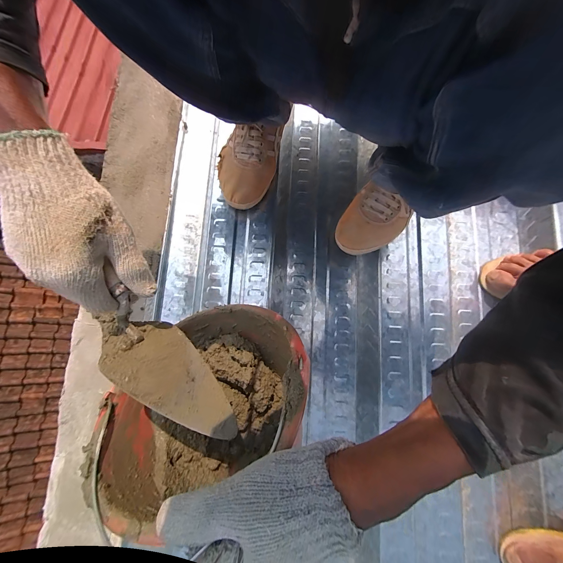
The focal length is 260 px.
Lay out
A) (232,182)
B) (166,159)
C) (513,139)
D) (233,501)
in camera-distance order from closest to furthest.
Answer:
(513,139) < (233,501) < (232,182) < (166,159)

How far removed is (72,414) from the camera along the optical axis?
47.2 cm

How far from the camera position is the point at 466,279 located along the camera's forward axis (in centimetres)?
51.5

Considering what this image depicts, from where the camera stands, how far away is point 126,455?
0.914ft

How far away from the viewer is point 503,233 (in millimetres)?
529

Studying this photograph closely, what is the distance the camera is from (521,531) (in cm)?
42.7

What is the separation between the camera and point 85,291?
0.23m

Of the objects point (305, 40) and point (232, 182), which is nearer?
point (305, 40)

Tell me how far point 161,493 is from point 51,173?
322 mm

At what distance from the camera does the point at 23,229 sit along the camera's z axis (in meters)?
0.21

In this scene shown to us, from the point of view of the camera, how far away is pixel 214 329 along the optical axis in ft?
1.28

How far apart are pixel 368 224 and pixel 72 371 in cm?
61.0

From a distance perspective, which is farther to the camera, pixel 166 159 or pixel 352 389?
pixel 166 159

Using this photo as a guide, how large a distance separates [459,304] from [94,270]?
59.3 centimetres

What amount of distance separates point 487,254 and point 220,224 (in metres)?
0.53

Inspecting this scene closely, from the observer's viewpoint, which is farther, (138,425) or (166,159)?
(166,159)

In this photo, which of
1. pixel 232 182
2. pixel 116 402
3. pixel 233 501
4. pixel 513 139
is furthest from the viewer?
pixel 232 182

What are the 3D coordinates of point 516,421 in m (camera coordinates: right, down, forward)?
(0.134, 0.080, 0.147)

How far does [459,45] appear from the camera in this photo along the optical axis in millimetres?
148

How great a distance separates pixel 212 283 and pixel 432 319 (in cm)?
40.0

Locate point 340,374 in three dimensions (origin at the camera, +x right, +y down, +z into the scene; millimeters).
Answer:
(110, 176, 487)

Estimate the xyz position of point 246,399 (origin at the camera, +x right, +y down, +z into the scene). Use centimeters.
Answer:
(-4.9, 16.6, 36.4)

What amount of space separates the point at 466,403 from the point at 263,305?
336 mm
